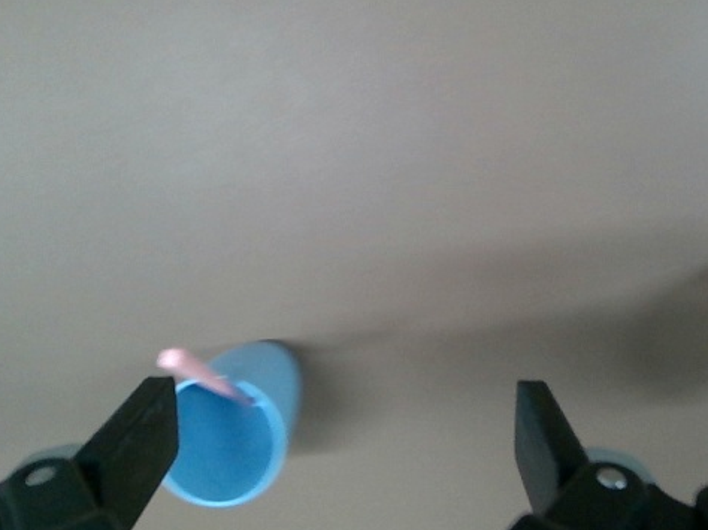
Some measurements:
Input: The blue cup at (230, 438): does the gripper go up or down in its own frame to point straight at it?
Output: down
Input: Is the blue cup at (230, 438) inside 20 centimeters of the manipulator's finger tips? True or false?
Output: false
